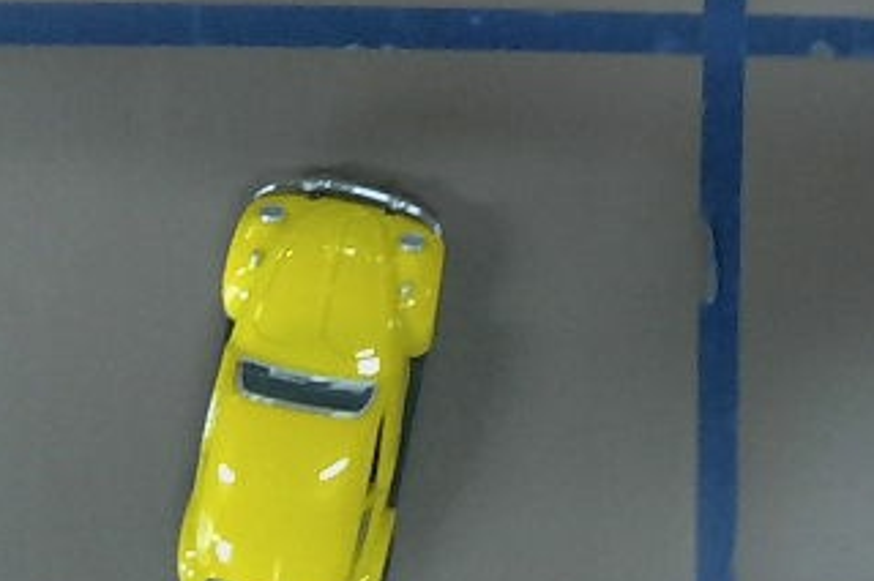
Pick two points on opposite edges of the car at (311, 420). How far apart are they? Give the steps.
True span ≈ 4.3 cm
Edges: (209, 404), (409, 437)
Span in pixels = √((409 - 209)² + (437 - 404)²) = 203 px
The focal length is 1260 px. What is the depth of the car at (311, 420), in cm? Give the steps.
Distance = focal length × true span / span in pixels = 1260 × 4.3 / 203 = 26.7 cm
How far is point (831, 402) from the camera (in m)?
0.285
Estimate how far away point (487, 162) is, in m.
0.277
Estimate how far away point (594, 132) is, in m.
0.276
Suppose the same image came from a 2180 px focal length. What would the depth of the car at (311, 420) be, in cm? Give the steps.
Distance = focal length × true span / span in pixels = 2180 × 4.3 / 203 = 46.2 cm
